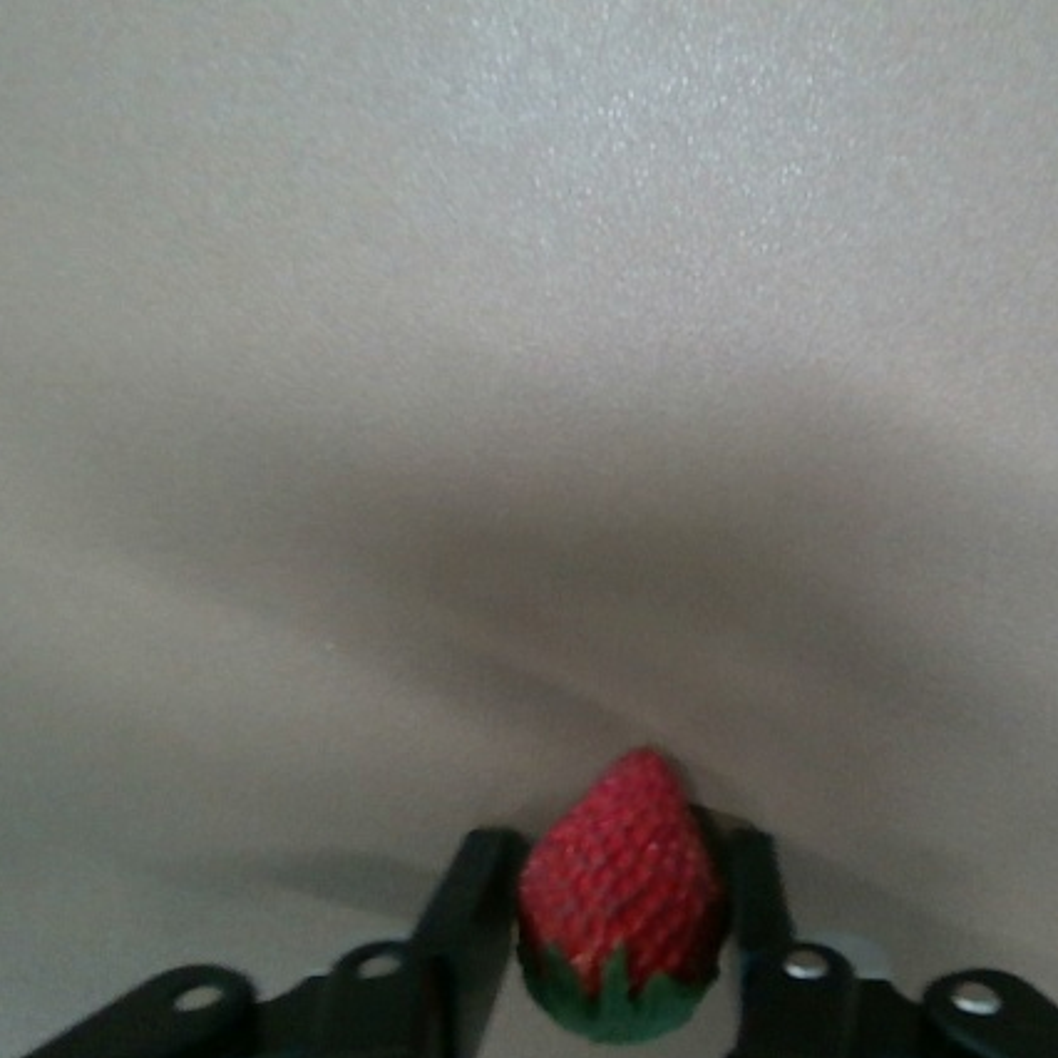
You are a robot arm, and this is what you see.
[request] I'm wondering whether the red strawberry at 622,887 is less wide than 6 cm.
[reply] yes
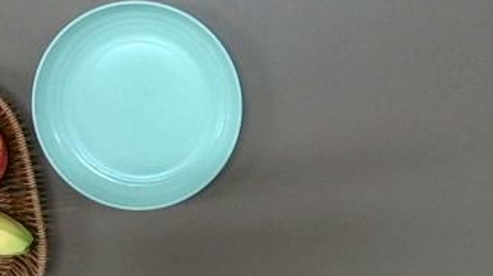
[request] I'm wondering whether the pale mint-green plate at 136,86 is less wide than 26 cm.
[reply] yes
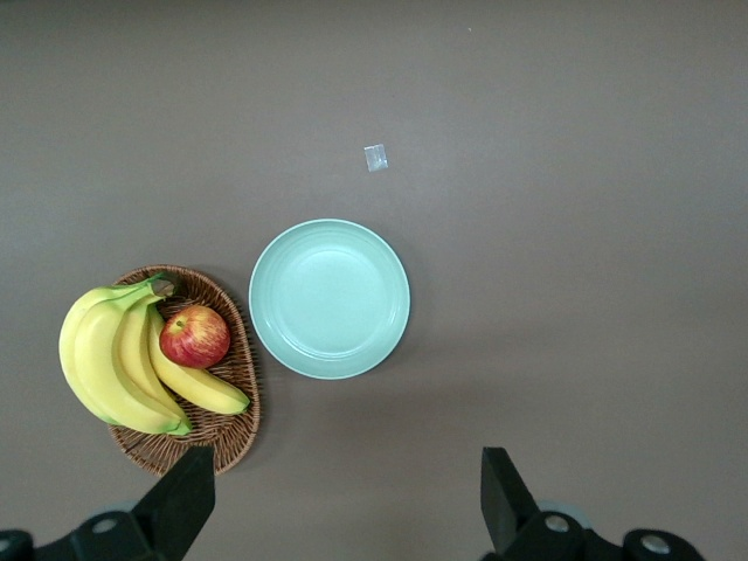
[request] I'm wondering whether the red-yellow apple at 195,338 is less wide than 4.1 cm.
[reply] no
